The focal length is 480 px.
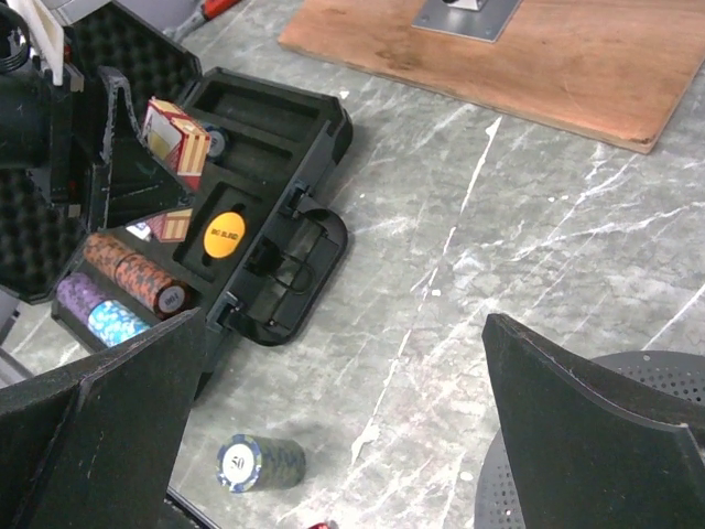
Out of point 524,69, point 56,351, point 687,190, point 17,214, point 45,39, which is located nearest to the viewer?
point 45,39

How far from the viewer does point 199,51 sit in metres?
0.672

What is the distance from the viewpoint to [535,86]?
421 mm

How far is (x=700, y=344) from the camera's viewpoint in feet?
1.027

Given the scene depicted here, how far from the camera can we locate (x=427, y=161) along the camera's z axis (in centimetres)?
45.3

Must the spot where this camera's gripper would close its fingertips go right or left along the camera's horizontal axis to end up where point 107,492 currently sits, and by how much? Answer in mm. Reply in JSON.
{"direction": "left", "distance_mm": 45}

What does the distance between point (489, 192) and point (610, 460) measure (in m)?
0.364

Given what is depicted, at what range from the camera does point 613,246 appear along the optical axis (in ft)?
1.174

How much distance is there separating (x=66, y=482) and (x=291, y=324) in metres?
0.350

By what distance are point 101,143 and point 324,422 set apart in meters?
0.267

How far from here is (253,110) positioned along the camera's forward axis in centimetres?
53.3

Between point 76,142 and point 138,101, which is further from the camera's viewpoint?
point 138,101

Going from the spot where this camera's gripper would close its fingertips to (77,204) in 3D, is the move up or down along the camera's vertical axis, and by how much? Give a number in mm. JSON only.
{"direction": "up", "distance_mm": 56}

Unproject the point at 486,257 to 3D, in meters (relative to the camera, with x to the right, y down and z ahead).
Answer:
(0.112, -0.006, 0.396)

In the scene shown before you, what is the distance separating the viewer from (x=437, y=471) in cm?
35.2

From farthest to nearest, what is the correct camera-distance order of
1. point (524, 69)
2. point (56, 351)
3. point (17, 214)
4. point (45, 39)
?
1. point (56, 351)
2. point (17, 214)
3. point (524, 69)
4. point (45, 39)

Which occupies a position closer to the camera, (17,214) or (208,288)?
(208,288)

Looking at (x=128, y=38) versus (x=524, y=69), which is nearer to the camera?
(x=524, y=69)

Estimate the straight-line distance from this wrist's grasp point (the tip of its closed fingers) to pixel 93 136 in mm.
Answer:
221

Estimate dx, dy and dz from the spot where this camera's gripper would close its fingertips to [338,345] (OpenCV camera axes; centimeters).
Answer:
(-0.9, 5.3, 27.3)

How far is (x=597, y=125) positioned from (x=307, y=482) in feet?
1.234

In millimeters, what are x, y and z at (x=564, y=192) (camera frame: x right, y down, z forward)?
(174, -59, 388)

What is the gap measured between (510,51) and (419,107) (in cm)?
9.9

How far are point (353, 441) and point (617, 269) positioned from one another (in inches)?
9.59

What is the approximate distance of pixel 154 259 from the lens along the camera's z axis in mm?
476

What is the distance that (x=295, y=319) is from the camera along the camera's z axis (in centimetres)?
43.1

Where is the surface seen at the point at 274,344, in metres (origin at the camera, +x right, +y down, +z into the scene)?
(-0.069, 0.072, 0.431)
